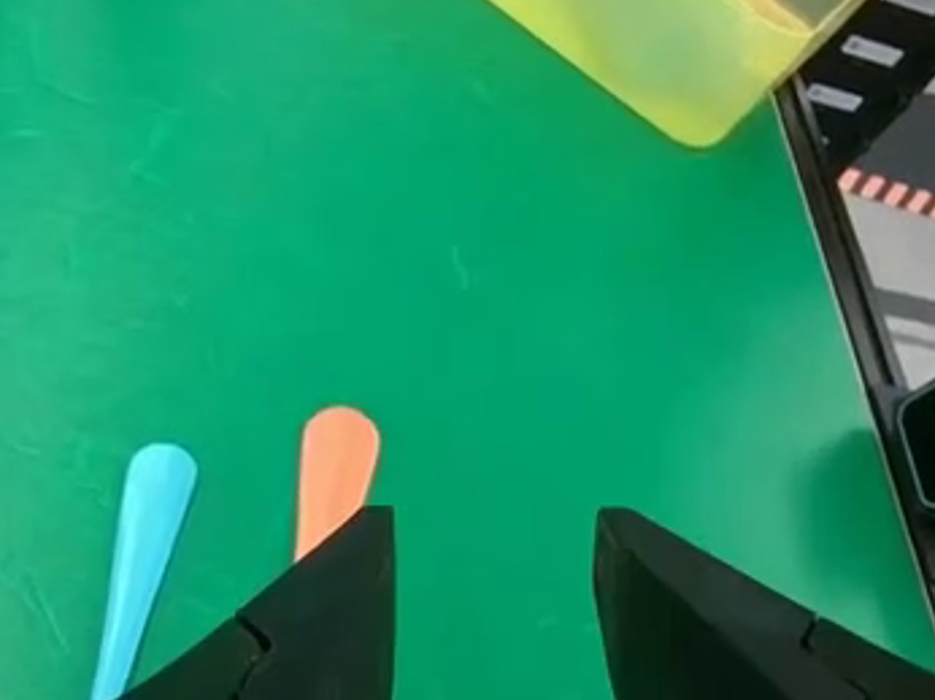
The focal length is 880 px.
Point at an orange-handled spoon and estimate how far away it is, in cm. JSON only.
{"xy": [333, 474], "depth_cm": 24.6}
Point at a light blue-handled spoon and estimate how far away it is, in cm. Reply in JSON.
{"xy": [144, 550], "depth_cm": 21.9}
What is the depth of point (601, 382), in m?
0.29
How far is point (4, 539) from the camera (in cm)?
21.2
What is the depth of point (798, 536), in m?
0.28
